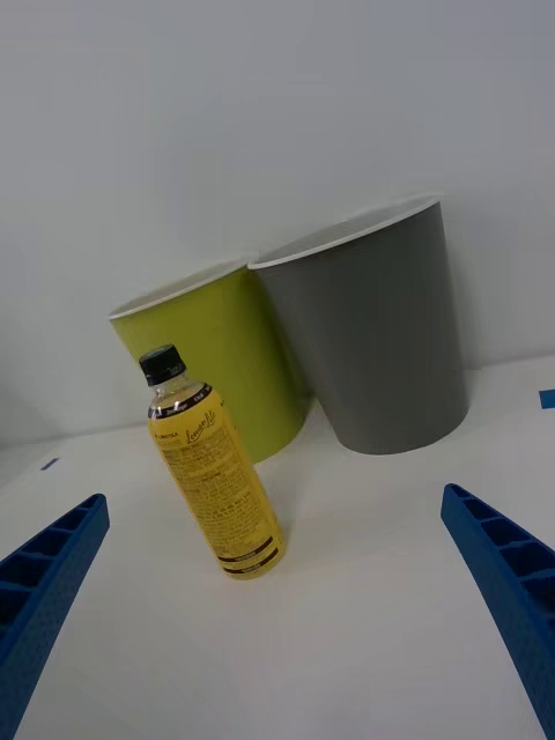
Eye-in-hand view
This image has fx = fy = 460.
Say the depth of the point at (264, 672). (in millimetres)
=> 304mm
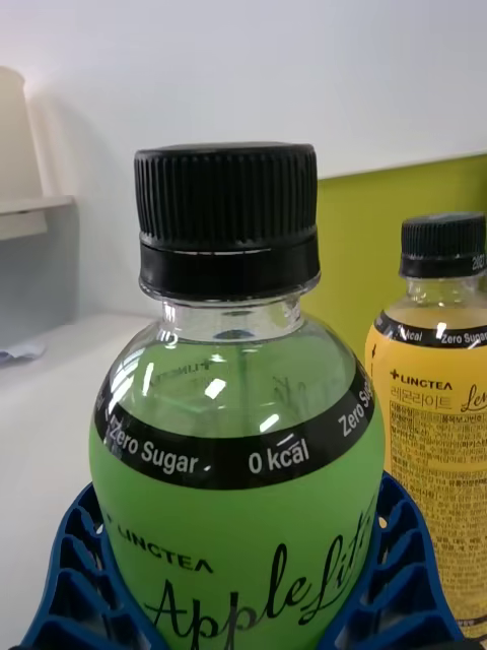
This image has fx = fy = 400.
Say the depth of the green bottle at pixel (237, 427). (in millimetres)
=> 77mm
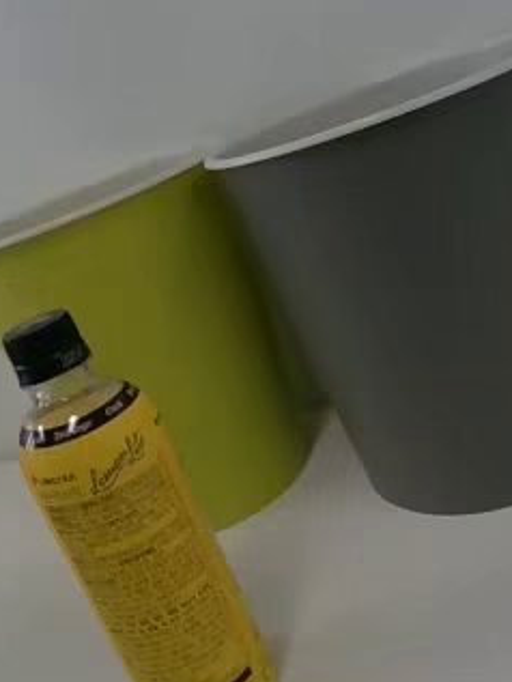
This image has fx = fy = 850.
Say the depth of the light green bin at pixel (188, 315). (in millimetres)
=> 512mm
